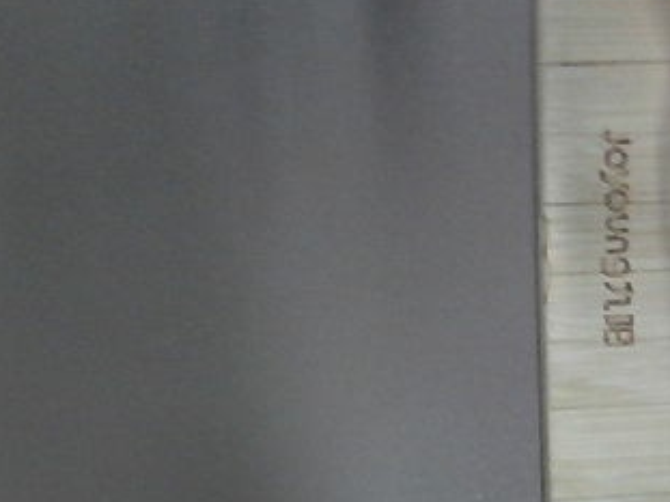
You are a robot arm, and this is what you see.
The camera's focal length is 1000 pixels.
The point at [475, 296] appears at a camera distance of 33.8 cm.
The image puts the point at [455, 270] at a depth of 33.9 cm.
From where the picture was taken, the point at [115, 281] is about 34.8 cm away.
